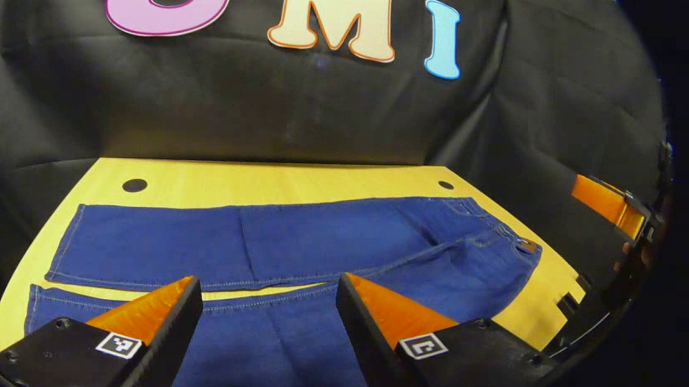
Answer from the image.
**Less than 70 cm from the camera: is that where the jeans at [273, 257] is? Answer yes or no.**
Yes

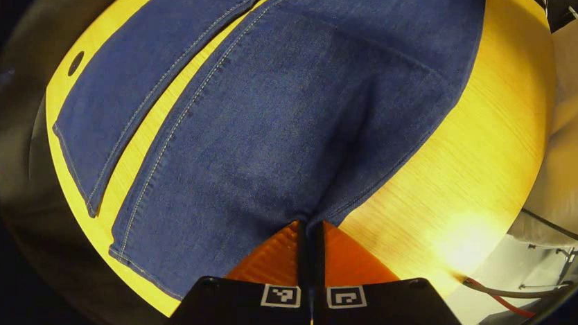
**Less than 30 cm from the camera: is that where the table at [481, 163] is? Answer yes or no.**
Yes

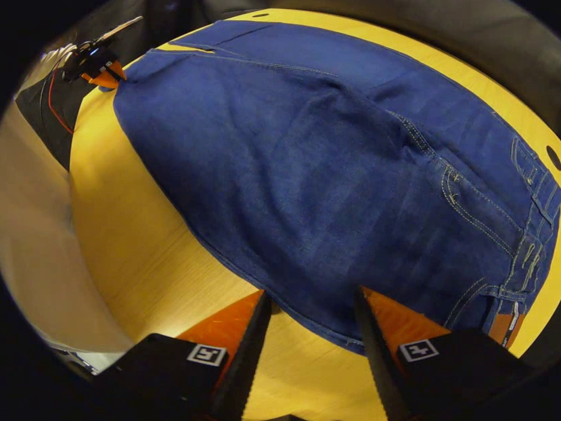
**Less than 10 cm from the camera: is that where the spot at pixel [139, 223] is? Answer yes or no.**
No

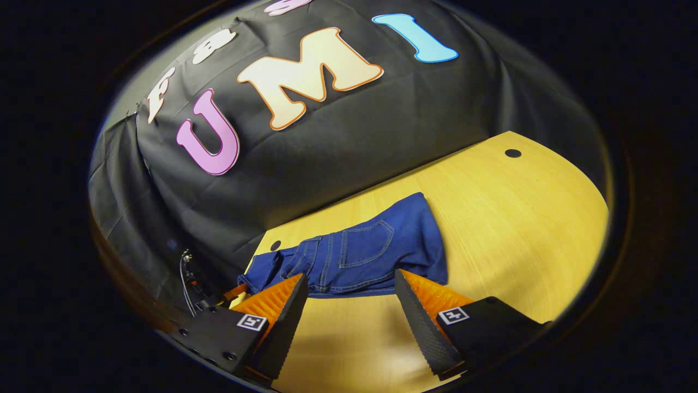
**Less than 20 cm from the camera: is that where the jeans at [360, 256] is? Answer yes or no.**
No

